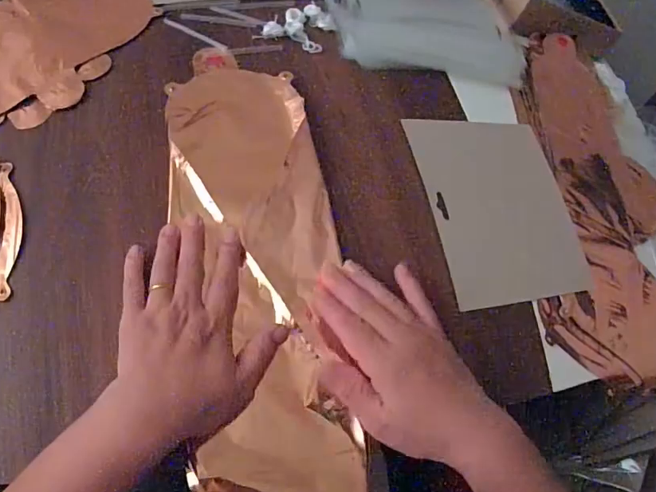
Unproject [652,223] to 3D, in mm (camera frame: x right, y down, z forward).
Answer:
(402, -41, 507)

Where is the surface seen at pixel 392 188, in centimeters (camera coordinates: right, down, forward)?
(5.7, -5.1, 42.4)

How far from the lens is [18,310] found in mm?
308

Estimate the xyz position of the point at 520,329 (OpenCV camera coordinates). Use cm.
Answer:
(17.1, 6.8, 40.4)

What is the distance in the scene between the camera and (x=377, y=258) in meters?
0.390

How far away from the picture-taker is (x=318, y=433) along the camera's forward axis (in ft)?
1.072

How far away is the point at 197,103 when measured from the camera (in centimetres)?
41.1

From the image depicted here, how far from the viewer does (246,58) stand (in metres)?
0.454

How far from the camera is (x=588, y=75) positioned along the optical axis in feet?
1.852

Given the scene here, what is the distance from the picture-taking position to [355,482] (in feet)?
1.039

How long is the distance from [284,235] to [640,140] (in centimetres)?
52.4

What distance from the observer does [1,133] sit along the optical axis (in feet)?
1.193

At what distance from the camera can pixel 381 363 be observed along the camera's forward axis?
304 millimetres
